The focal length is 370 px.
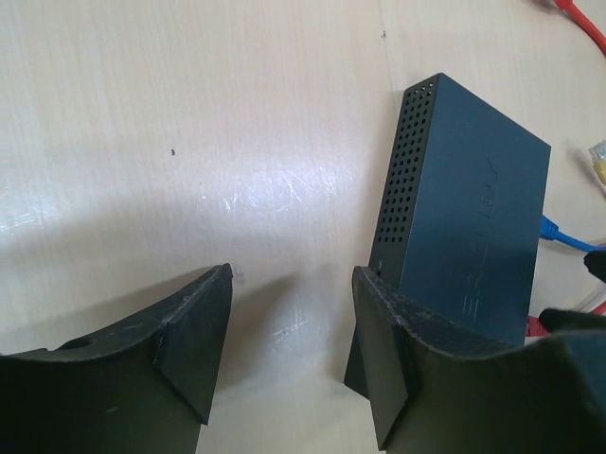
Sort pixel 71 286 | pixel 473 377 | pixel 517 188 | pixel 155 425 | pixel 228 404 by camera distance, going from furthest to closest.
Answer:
1. pixel 517 188
2. pixel 228 404
3. pixel 71 286
4. pixel 155 425
5. pixel 473 377

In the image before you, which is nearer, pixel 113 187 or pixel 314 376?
pixel 113 187

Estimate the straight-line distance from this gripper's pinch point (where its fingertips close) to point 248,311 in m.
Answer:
0.026

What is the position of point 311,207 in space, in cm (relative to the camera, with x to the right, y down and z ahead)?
(0.3, -1.1, 17.1)

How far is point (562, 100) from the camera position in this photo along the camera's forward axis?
0.898 ft

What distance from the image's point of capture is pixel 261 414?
0.158 m

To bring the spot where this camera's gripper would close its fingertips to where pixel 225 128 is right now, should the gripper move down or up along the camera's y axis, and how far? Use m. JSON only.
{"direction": "up", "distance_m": 0.059}

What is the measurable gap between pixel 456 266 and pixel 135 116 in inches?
6.11

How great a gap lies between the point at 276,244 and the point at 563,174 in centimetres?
23.7

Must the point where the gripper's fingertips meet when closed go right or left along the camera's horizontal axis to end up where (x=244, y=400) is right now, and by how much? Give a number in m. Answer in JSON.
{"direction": "left", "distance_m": 0.020}

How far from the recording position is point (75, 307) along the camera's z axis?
126mm

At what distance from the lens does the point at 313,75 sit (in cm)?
17.3

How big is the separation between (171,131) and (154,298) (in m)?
0.064

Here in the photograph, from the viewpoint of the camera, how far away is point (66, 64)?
0.415ft

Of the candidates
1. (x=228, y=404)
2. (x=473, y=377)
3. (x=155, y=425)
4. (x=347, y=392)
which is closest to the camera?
(x=473, y=377)

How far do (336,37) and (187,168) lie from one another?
99 mm

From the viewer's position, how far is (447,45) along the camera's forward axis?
21.6 cm

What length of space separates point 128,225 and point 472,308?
162 mm

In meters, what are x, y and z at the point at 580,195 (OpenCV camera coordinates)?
(0.213, -0.029, 0.283)

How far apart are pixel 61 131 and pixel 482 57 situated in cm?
23.4

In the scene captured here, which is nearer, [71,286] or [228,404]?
[71,286]

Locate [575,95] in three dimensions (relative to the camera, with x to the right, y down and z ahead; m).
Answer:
(0.207, -0.106, 0.282)

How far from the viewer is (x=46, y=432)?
1.98 inches

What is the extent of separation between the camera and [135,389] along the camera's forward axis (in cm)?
6.8

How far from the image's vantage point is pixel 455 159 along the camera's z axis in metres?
0.181

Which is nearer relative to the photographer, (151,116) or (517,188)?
(151,116)

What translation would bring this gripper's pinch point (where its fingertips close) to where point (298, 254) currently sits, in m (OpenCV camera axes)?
(0.003, -0.006, 0.018)
